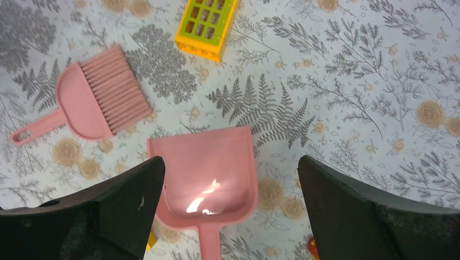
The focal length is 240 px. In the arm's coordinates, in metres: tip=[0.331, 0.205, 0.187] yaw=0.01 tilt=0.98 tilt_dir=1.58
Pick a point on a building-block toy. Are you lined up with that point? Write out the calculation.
Building-block toy: at (208, 17)
Going straight down, the gripper lands at: (234, 159)
Gap right in the image ≈ -0.032 m
Gap up in the image ≈ 0.191 m
Image right, in the arm's axes = (cos(yaw), sin(yaw)) = (cos(0.01), sin(0.01)) = (1.000, 0.010)
Image up, in the arm's axes = (-sin(yaw), cos(yaw)) = (-0.010, 1.000)
Move = gap right × image right + gap up × image up = -0.032 × (1.000, 0.010) + 0.191 × (-0.010, 1.000) = (-0.034, 0.191) m
Goal = tip + move = (0.331, 0.205) + (-0.034, 0.191) = (0.297, 0.396) m
Length of the move = √((-0.034)² + 0.191²) = 0.194 m
Lined up (within 0.02 m)? 0.194 ≥ 0.02, so no
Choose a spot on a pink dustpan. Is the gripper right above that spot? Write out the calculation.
Pink dustpan: at (210, 194)
Going straight down, the gripper lands at: (234, 159)
Gap right in the image ≈ -0.033 m
Gap up in the image ≈ -0.049 m
Image right, in the arm's axes = (cos(yaw), sin(yaw)) = (cos(0.01), sin(0.01)) = (1.000, 0.010)
Image up, in the arm's axes = (-sin(yaw), cos(yaw)) = (-0.010, 1.000)
Move = gap right × image right + gap up × image up = -0.033 × (1.000, 0.010) + (-0.049) × (-0.010, 1.000) = (-0.033, -0.049) m
Goal = tip + move = (0.331, 0.205) + (-0.033, -0.049) = (0.298, 0.156) m
Length of the move = √((-0.033)² + (-0.049)²) = 0.059 m
Lined up (within 0.02 m)? 0.059 ≥ 0.02, so no
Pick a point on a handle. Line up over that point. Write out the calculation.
Handle: at (51, 121)
Going straight down, the gripper lands at: (234, 159)
Gap right in the image ≈ -0.263 m
Gap up in the image ≈ 0.057 m
Image right, in the arm's axes = (cos(yaw), sin(yaw)) = (cos(0.01), sin(0.01)) = (1.000, 0.010)
Image up, in the arm's axes = (-sin(yaw), cos(yaw)) = (-0.010, 1.000)
Move = gap right × image right + gap up × image up = -0.263 × (1.000, 0.010) + 0.057 × (-0.010, 1.000) = (-0.264, 0.054) m
Goal = tip + move = (0.331, 0.205) + (-0.264, 0.054) = (0.067, 0.259) m
Length of the move = √((-0.264)² + 0.054²) = 0.269 m
Lined up before the move (within 0.02 m)? 0.269 ≥ 0.02, so no
